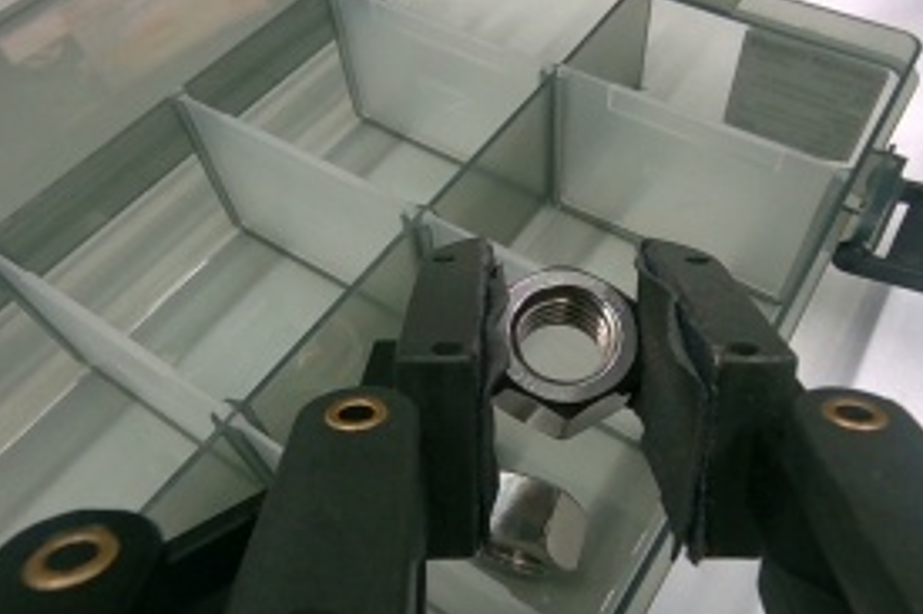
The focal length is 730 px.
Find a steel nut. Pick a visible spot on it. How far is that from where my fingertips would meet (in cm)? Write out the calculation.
Where the fingertips would meet: pixel (548, 300), depth ≈ 10.8 cm
Steel nut: pixel (558, 296), depth ≈ 10.4 cm
Forward = object depth - fingertip depth = 10.4 - 10.8 = -0.4 cm
Right of the fingertips ≈ 0.1 cm
Down from the fingertips ≈ 0.0 cm
Total distance = √(forward² + right² + down²) = √((-0.4)² + 0.1² + 0.0²) = 0.4 cm
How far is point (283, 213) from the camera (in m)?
0.166
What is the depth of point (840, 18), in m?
0.164
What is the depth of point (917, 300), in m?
0.170
